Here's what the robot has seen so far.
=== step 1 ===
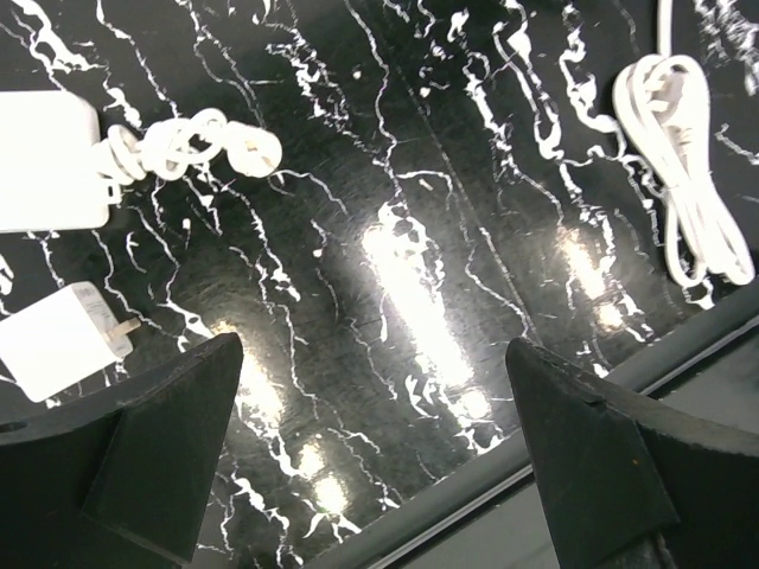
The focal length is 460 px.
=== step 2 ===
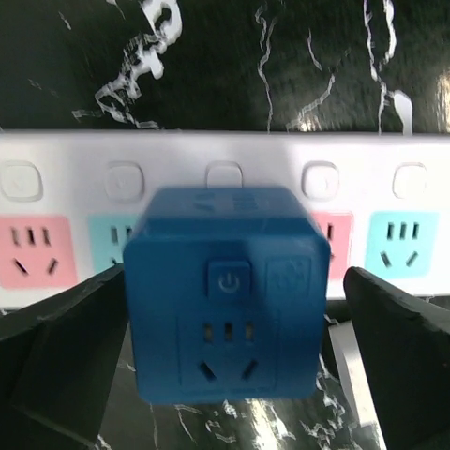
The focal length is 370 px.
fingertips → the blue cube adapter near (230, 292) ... 44 mm
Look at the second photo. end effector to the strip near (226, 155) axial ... 40 mm
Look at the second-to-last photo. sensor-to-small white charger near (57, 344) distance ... 277 mm
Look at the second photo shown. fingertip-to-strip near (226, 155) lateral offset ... left: 6 mm
